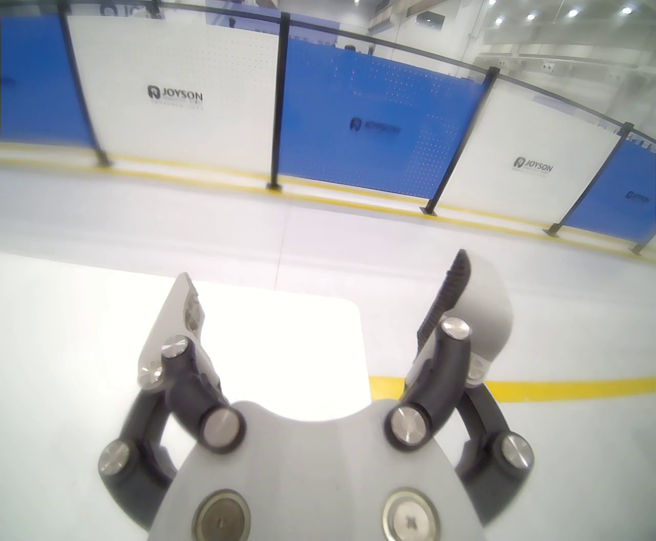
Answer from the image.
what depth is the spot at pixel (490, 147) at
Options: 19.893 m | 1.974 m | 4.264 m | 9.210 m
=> 1.974 m
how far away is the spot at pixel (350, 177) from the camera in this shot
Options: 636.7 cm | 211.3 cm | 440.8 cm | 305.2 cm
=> 211.3 cm
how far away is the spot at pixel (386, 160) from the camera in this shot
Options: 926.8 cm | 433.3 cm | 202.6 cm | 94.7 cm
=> 202.6 cm
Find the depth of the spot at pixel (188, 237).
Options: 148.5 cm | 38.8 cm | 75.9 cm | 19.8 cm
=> 148.5 cm
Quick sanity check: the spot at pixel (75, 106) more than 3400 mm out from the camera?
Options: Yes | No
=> No
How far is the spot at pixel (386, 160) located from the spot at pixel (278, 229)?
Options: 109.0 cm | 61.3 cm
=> 109.0 cm
